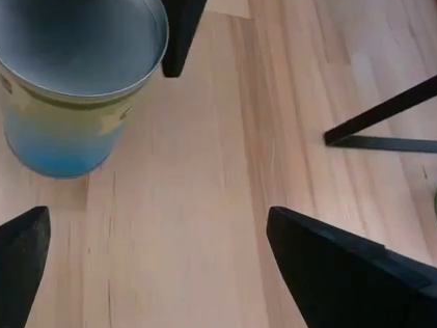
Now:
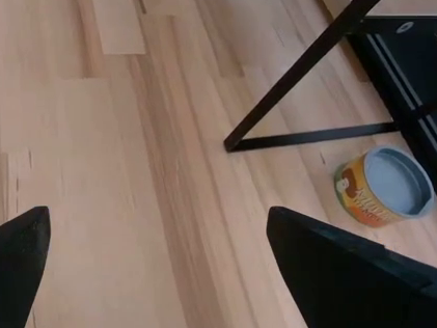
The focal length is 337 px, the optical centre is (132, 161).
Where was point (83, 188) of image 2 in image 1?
[173, 157]
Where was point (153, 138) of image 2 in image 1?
[250, 115]
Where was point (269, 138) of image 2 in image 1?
[370, 138]
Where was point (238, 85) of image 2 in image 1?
[343, 73]
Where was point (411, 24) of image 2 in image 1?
out of view
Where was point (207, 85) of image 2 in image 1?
[311, 67]
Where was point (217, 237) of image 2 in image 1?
hidden
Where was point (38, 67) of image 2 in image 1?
hidden
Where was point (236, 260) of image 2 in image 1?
hidden
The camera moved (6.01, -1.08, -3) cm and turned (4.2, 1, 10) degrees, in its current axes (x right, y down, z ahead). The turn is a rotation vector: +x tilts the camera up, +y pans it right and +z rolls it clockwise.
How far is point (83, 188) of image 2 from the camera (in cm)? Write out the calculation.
In image 1: (173, 157)
Lens distortion: small
With the camera's turn undone = (173, 157) rotated by (-4.2, -1, -10) degrees = (168, 175)
Parallax in x = 168 - 83 = 85 px
Pixels from centre = 168 - 132 = 36 px
Depth = (focal length * move right - pixels from centre * move ahead) / parallax = (337 * 6.01 - 36 * (-3)) / 85 = (2025.37 - (-108)) / 85 = 2133.37 / 85 = 25.1 cm
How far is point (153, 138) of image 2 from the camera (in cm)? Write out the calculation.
In image 1: (250, 115)
Lens distortion: small
With the camera's turn undone = (250, 115) rotated by (-4.2, -1, -10) degrees = (235, 121)
Parallax in x = 235 - 153 = 82 px
Pixels from centre = 235 - 132 = 103 px
Depth = (focal length * move right - pixels from centre * move ahead) / parallax = (337 * 6.01 - 103 * (-3)) / 82 = (2025.37 - (-309)) / 82 = 2334.37 / 82 = 28.5 cm
